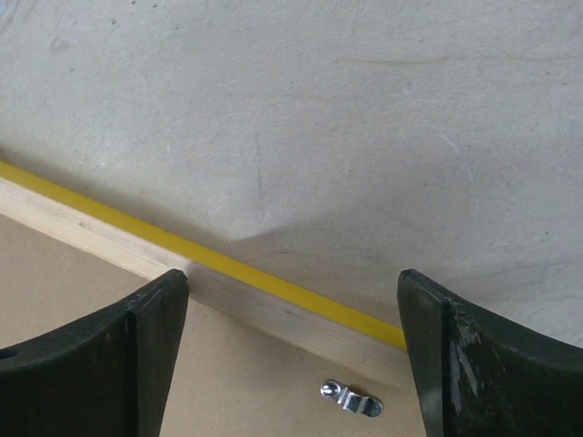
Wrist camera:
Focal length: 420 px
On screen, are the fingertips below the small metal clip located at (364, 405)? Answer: no
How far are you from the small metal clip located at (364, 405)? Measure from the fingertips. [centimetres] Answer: 6
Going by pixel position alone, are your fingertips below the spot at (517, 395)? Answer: no
